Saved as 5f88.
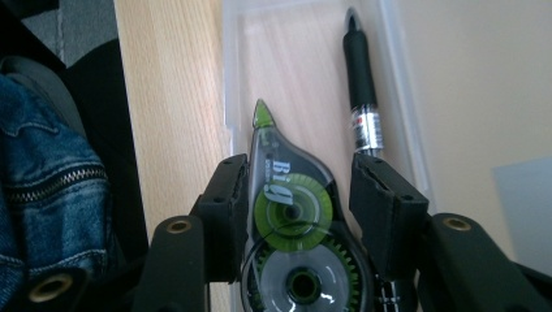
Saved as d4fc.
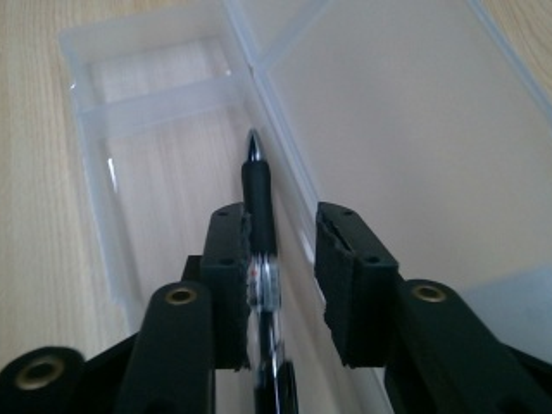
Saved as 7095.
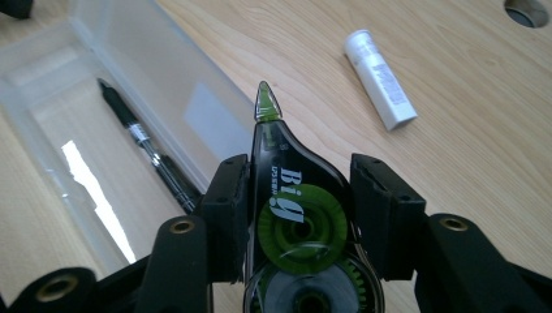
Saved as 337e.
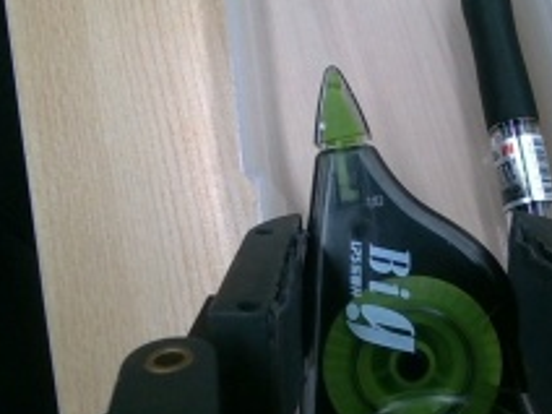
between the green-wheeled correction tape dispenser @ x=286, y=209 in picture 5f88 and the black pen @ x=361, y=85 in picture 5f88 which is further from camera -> the black pen
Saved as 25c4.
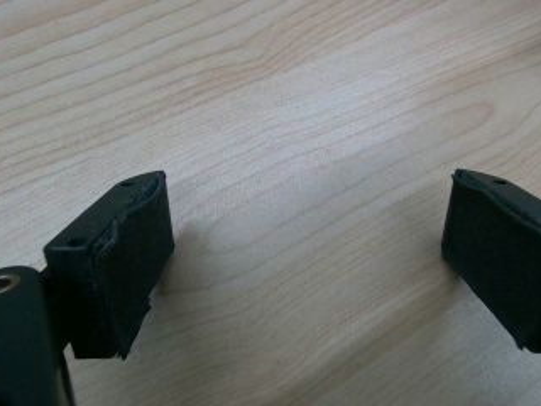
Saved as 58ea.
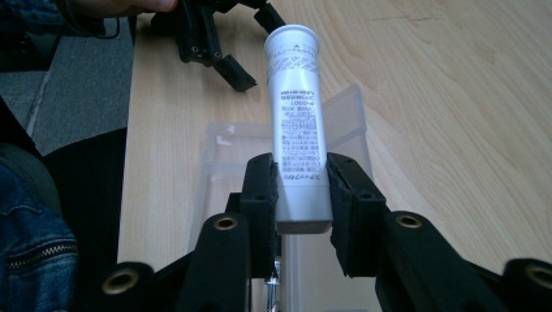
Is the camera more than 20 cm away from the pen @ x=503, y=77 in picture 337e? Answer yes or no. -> no
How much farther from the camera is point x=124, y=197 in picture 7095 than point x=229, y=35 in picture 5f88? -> 4.3 cm
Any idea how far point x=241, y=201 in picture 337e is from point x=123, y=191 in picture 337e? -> 3.0 cm
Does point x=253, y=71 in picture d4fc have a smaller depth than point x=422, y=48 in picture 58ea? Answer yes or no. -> yes
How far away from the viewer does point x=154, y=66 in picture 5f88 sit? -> 15.8 cm
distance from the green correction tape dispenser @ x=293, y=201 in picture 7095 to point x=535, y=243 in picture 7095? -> 22.8 cm
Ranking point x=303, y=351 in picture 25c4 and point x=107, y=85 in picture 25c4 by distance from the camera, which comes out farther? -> point x=107, y=85 in picture 25c4
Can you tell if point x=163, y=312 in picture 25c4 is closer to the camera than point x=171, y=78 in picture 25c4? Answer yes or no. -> yes
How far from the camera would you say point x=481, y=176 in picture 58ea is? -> 25.7 cm
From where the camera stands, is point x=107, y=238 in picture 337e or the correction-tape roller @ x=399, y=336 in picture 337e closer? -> the correction-tape roller @ x=399, y=336 in picture 337e
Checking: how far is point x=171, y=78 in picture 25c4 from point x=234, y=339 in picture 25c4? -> 9.0 cm
